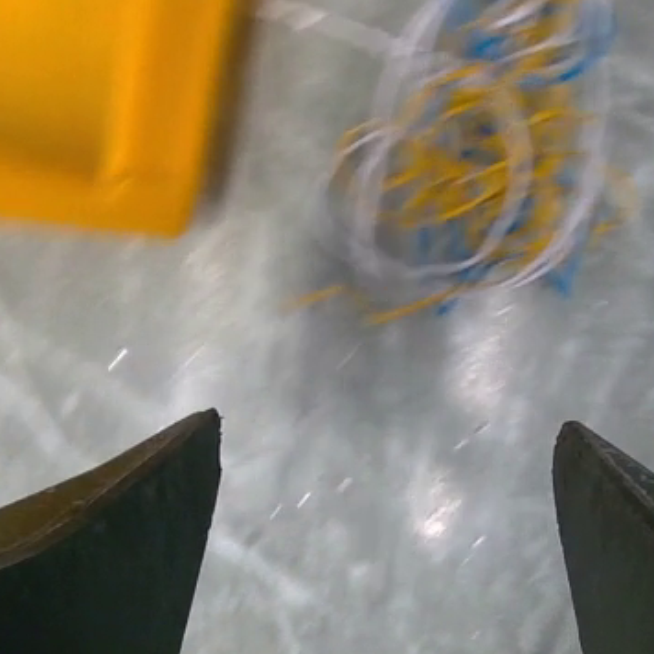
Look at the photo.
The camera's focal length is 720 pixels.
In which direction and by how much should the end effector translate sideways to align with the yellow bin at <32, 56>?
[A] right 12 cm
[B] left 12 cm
B
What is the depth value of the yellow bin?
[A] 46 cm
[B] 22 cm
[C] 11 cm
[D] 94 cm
B
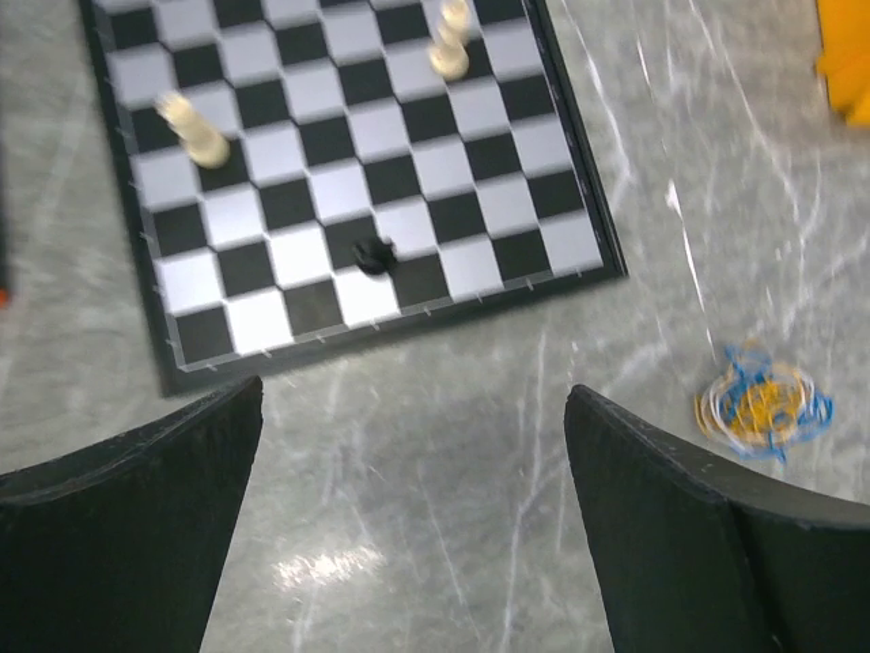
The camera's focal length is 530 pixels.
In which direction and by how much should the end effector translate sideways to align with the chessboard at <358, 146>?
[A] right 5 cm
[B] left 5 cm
B
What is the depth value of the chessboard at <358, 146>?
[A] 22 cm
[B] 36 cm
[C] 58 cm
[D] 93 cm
B
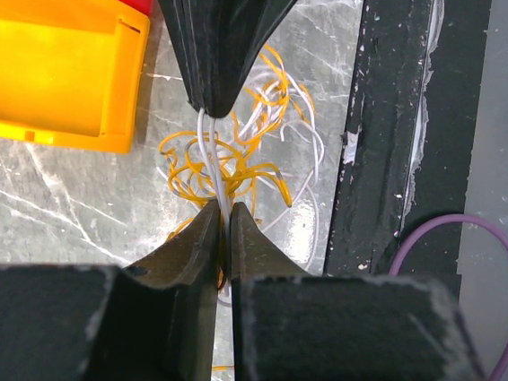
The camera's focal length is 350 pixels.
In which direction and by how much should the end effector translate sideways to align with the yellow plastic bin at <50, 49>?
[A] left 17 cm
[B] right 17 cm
A
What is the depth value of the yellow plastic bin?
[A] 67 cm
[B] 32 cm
B
